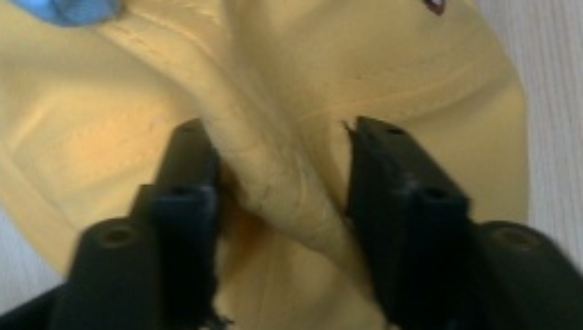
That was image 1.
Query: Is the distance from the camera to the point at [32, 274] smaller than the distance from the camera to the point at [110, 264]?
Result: no
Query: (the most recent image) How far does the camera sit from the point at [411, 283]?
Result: It's 0.082 meters away.
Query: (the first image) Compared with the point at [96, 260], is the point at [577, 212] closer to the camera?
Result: no
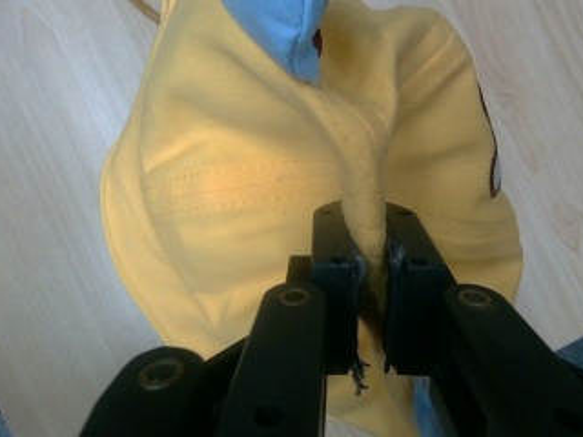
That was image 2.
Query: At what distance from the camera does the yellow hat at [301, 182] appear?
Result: Estimated at 0.129 meters.
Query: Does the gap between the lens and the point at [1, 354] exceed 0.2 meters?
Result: yes
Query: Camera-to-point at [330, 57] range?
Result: About 0.113 meters from the camera.
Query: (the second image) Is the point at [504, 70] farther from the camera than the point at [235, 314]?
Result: yes
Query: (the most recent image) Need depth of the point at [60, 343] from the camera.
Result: Its depth is about 0.279 meters.
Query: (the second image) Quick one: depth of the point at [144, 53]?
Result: The depth is 0.276 meters.
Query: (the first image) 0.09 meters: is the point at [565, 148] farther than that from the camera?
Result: yes
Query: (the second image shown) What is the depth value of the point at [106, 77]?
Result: Its depth is about 0.276 meters.
